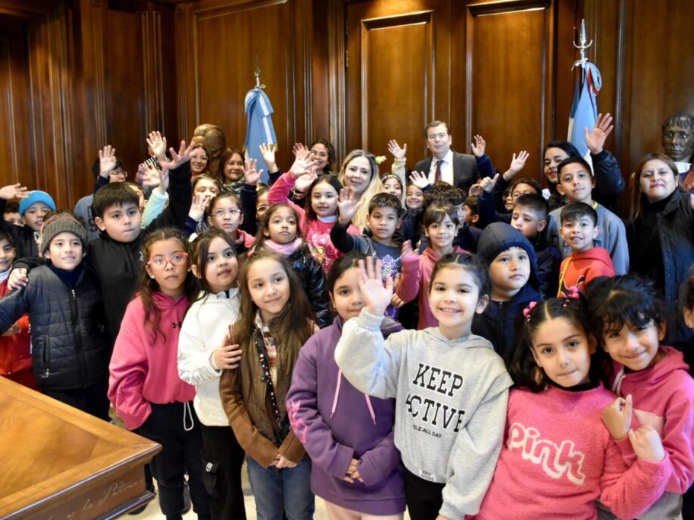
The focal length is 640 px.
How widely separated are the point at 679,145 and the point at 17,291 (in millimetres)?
3504

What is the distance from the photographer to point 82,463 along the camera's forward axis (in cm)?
136

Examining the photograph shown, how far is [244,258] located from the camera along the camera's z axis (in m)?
2.27

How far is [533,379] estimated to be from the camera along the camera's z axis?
4.96 feet

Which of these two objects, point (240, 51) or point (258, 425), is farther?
point (240, 51)

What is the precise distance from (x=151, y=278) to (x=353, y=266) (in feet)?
2.66

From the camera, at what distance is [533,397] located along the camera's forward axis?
150 cm

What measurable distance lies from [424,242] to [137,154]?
3842mm

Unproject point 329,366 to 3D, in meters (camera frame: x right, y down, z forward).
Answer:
(-0.05, 0.29, 1.75)

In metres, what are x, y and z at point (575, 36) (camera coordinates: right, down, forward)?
(1.56, -1.53, 4.29)

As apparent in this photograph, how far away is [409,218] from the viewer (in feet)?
10.7

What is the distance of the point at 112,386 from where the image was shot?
84.0 inches

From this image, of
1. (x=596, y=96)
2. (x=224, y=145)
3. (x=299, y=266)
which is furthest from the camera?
(x=224, y=145)

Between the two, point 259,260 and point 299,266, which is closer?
point 259,260

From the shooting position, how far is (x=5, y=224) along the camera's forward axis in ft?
12.0

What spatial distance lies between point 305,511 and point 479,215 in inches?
74.7

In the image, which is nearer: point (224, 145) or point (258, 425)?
point (258, 425)

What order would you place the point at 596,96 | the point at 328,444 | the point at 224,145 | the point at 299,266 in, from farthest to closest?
the point at 224,145 > the point at 596,96 > the point at 299,266 > the point at 328,444

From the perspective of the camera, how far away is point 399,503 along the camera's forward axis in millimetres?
1705

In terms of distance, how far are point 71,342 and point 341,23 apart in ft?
12.3

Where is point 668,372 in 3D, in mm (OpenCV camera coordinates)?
(716, 251, 1399)

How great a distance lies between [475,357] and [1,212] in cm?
302

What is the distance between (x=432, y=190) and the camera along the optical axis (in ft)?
11.3
